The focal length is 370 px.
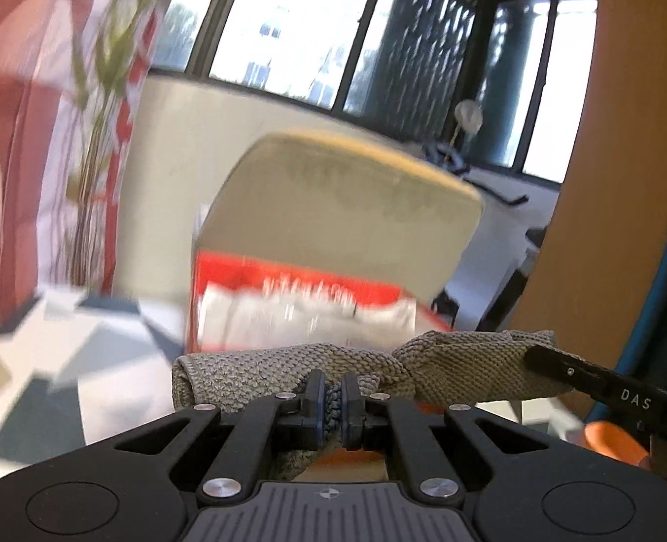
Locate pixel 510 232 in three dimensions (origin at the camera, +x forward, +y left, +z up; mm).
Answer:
(1527, -803, 182)

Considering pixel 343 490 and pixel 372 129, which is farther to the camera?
pixel 372 129

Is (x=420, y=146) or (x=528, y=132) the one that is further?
(x=420, y=146)

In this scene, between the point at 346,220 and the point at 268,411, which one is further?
the point at 346,220

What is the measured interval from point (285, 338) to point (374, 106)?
76.74 inches

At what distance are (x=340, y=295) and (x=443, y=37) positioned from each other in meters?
2.204

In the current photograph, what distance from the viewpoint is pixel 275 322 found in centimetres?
29.3

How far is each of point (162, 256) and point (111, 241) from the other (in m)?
0.913

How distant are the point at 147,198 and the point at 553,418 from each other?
172.0 cm

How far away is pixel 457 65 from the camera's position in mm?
2045

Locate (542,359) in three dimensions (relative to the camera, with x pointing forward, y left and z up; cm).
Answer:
(19.8, -13.0, -5.3)

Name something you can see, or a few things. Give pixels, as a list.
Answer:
- grey-green knitted cloth (258,374)

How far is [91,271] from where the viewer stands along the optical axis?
0.688 meters

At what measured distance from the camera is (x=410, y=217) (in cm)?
55.8

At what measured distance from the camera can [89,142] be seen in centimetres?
54.4

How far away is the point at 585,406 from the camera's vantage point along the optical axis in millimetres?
602

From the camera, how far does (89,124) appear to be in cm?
52.1

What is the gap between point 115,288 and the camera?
1612mm
